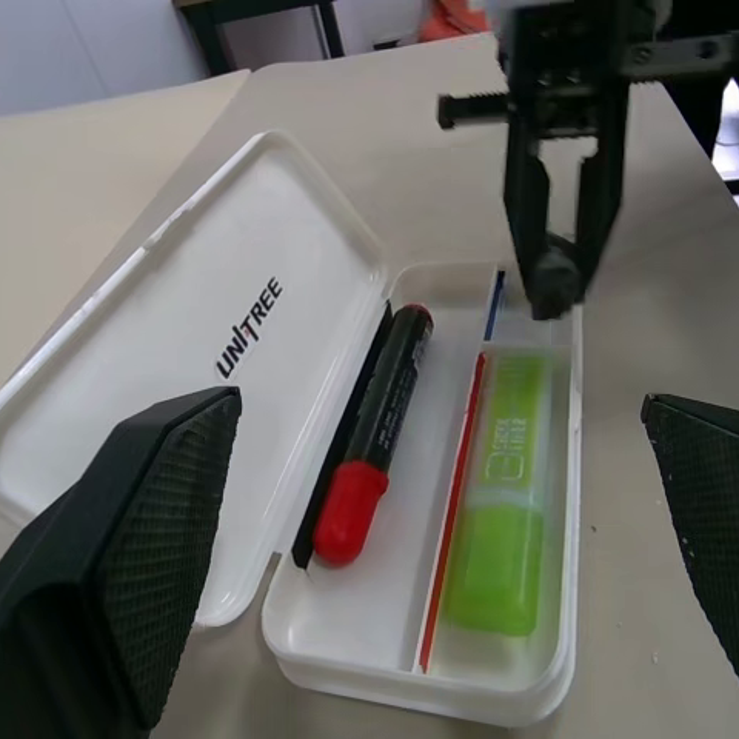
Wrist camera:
how wide would u say the lime-green marker at (x=496, y=555) is approx. 25 millimeters
Which one is closer to the lens, the red marker at (x=359, y=485) or the lime-green marker at (x=496, y=555), in this image? the lime-green marker
Distance of the red marker at (x=359, y=485) relative to the lime-green marker at (x=496, y=555)? approx. 54 millimeters
